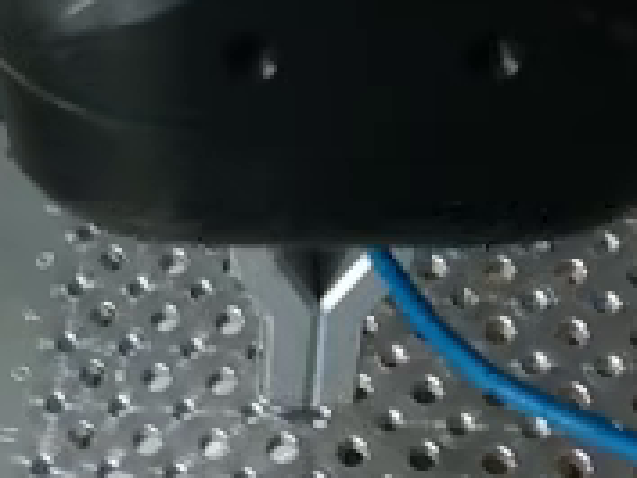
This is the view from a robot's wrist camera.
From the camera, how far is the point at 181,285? approx. 13.3 inches
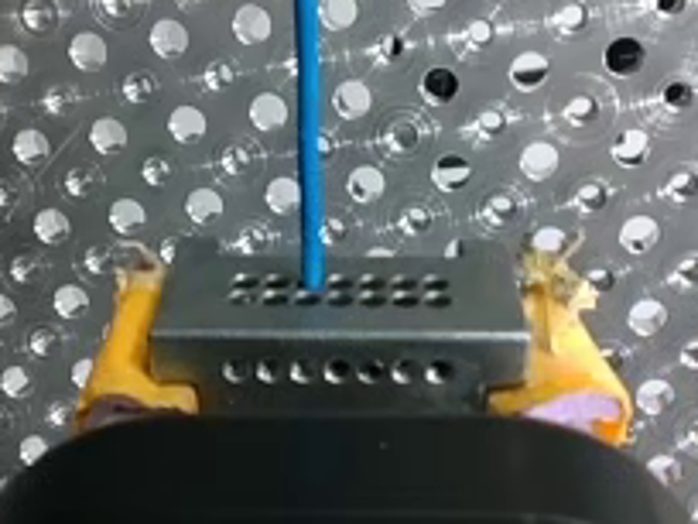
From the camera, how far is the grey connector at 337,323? approx. 4.7 inches
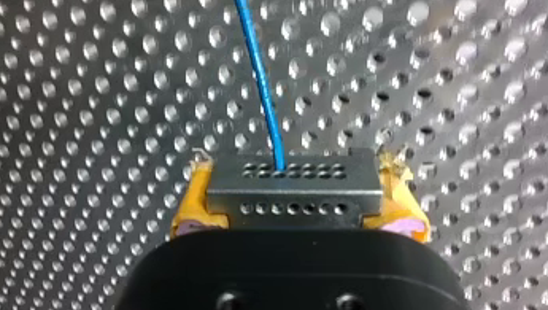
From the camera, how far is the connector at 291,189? approx. 4.6 inches
